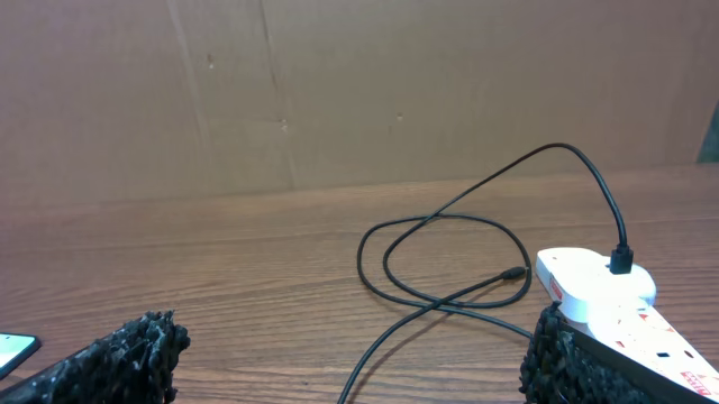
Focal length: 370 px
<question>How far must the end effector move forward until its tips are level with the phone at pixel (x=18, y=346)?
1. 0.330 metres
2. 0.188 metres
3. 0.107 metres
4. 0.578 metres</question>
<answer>2</answer>
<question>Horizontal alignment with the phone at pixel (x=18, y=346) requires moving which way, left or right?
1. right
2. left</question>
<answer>2</answer>
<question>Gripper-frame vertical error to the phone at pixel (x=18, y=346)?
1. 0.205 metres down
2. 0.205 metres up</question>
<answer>1</answer>
